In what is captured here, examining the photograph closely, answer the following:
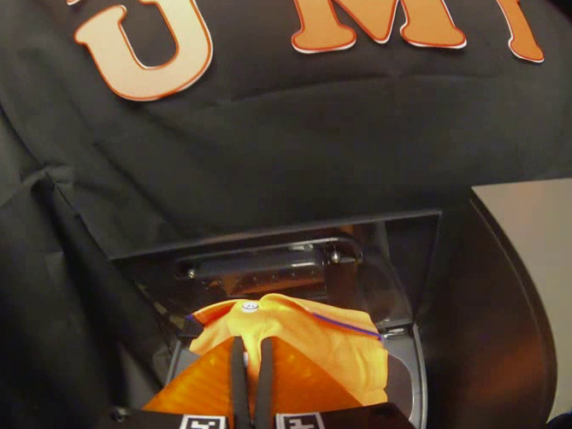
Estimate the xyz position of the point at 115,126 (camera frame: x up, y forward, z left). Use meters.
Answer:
(0.270, 0.589, 0.426)

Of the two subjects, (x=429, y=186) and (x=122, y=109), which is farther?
(x=429, y=186)

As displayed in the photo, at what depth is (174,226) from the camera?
821 mm

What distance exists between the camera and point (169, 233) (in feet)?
2.76

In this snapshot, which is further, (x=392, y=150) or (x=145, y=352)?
(x=145, y=352)

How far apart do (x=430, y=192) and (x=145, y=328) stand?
1072mm

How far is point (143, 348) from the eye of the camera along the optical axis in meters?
0.84

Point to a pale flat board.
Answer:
[569, 269]

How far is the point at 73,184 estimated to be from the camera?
620mm

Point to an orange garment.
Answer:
[330, 342]

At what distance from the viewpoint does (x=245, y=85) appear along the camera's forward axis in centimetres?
51.9

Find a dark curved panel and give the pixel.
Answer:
(492, 337)

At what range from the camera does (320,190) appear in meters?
0.69

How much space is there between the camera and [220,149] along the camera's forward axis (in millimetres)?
628

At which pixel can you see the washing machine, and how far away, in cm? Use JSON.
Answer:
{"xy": [417, 389], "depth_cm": 26.5}

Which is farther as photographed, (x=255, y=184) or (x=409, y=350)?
(x=255, y=184)

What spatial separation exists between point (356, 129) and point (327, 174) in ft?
0.48

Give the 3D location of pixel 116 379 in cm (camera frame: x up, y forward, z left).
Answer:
(-63.0, 64.2, 54.5)

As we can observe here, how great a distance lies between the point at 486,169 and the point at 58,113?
1.15m

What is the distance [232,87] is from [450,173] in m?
0.56

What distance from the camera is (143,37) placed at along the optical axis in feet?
1.39
